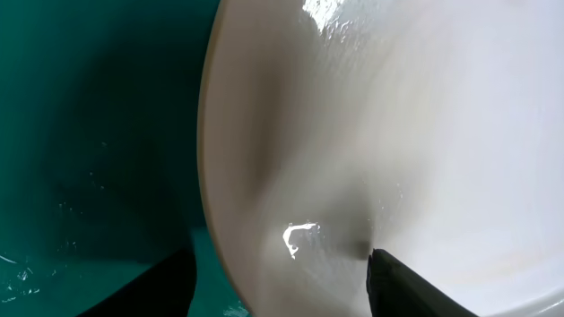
- So how far away from us is the spot at pixel (349, 179) in this picture?
1: 4 in 2: 8 in
- 1: 4 in
- In the actual world, the spot at pixel (185, 151) is how far from the spot at pixel (349, 179) (inches)? A rough figure will do.
- 2 in.
- camera to the spot at pixel (413, 21) distance pls
1: 3 in 2: 7 in
- 1: 3 in
- What is the distance between the spot at pixel (78, 242) and the spot at pixel (413, 21), measured point to point?
1: 3 in 2: 5 in
- 2: 5 in
- Can you tell how far the spot at pixel (185, 151) is from the camera?
1: 3 in 2: 1 in 3: 2 in 4: 6 in
- 1: 3 in
- Find the real distance, not the image one, between the spot at pixel (370, 234) and the spot at pixel (555, 55).
1: 3 in 2: 6 in
- 1: 3 in
- Which is nearer to the camera, would you say: the spot at pixel (370, 234) or the spot at pixel (214, 153)?
1: the spot at pixel (370, 234) 2: the spot at pixel (214, 153)
- 2: the spot at pixel (214, 153)
